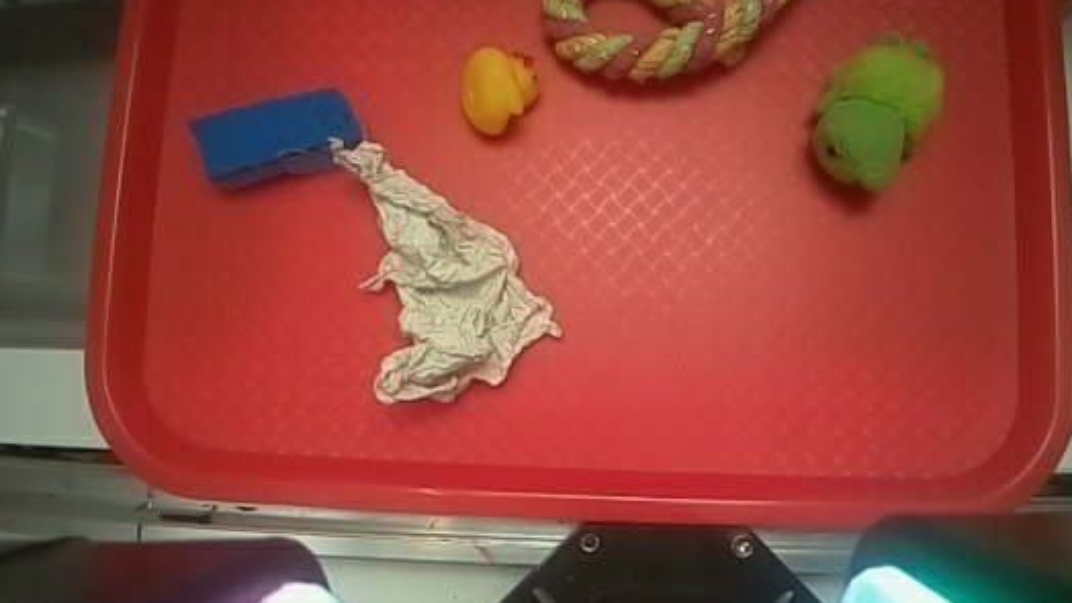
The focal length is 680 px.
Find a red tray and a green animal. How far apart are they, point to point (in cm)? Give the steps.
Red tray: pixel (608, 444), depth ≈ 28.1 cm
Green animal: pixel (874, 115), depth ≈ 26.0 cm
Gap in the image plane ≈ 16.7 cm
Depth gap = 28.1 - 26.0 = 2.1 cm
Straight-line distance = √(gap in the image plane² + depth gap²) = √(16.7² + 2.1²) = 16.8 cm
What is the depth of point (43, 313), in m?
0.294
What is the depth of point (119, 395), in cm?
27.9
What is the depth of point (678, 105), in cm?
29.1
